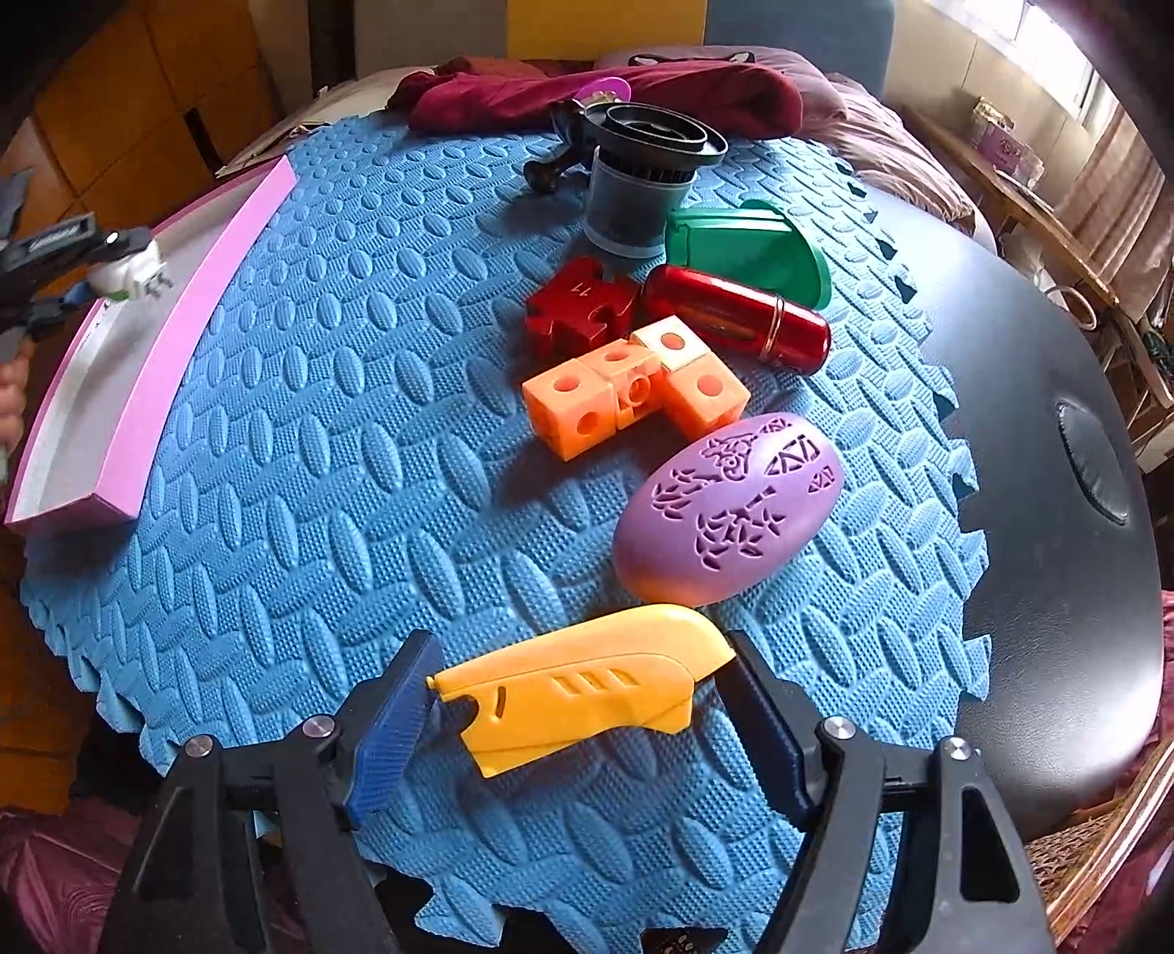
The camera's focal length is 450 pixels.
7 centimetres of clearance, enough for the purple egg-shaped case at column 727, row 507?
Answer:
yes
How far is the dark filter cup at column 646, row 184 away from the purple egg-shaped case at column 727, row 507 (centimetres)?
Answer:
Looks like 13 centimetres.
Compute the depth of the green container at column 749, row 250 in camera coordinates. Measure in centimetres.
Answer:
Roughly 15 centimetres from the viewpoint.
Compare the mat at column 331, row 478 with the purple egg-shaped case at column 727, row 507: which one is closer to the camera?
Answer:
The purple egg-shaped case is closest.
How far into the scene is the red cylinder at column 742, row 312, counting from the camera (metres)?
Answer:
The depth is 0.14 metres.
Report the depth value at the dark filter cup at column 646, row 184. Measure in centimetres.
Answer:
Estimated at 14 centimetres.
